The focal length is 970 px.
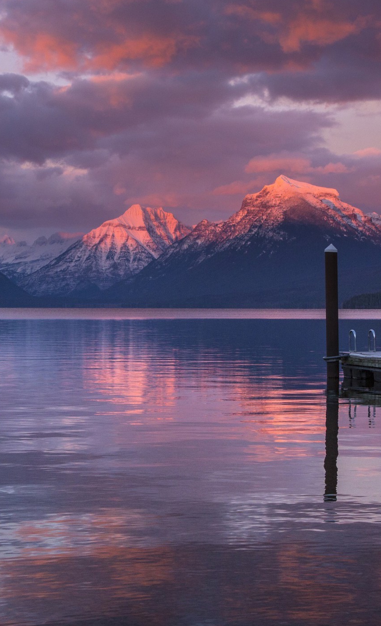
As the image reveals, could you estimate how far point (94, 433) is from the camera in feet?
100

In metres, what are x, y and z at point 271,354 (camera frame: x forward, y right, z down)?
(78.51, 6.56, 3.39)

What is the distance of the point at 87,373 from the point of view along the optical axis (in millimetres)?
58961

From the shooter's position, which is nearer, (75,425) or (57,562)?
(57,562)

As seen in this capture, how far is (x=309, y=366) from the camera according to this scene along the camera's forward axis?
63795 mm

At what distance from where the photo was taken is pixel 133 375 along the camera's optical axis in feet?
188

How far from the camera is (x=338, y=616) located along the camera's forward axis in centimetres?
1140

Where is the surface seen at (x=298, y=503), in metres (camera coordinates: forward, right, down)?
(18.54, 2.07, 3.64)

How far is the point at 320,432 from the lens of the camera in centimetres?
3055

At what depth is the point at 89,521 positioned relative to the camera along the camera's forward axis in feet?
55.2

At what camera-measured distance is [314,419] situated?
112 ft

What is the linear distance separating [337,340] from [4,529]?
34.4 metres

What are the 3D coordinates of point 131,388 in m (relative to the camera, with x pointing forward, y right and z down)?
(48.20, -2.91, 3.76)

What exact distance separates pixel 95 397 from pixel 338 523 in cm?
2771

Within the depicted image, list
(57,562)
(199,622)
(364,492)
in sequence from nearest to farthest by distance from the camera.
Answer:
(199,622)
(57,562)
(364,492)

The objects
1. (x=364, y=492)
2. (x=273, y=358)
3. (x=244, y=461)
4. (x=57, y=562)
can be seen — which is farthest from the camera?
(x=273, y=358)

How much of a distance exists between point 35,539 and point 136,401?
86.6 ft

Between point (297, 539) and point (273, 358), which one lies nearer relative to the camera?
point (297, 539)

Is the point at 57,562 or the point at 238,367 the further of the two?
the point at 238,367

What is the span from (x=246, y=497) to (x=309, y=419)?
1526cm

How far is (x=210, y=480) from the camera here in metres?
21.4

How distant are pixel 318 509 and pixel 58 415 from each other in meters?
19.7

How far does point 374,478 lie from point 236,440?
294 inches
